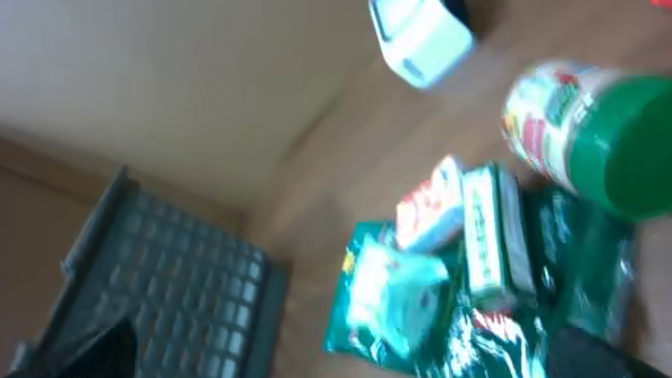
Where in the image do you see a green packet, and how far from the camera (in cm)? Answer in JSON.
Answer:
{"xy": [388, 294], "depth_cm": 33.1}

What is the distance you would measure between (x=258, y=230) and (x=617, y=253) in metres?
0.777

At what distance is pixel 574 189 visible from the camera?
8.51 inches

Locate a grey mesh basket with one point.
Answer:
(176, 292)

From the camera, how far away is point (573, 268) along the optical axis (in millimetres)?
236

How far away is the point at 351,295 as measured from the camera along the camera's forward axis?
1.301 ft

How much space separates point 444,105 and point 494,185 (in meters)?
0.194

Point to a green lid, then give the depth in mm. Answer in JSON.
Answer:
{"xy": [617, 126], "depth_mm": 183}

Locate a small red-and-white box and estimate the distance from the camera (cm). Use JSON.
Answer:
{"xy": [428, 205], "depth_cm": 34.1}

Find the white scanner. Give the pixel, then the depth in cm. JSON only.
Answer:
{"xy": [419, 13], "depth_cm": 44.2}

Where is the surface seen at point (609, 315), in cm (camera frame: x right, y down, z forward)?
(14.0, 6.4, 21.6)

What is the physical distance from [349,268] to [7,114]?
3.024ft

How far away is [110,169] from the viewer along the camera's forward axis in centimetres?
108.4

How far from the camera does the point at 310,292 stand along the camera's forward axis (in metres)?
0.565

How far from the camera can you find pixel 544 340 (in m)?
0.235

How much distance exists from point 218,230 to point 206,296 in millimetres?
98

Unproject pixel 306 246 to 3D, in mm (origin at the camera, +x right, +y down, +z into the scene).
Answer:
(-43, 86, 644)

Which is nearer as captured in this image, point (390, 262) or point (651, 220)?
point (651, 220)

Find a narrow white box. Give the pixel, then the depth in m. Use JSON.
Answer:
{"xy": [494, 230], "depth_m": 0.267}

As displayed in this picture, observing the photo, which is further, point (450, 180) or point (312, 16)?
point (312, 16)

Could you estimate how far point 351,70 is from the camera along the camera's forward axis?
0.738 m

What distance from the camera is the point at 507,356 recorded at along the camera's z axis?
0.826 ft
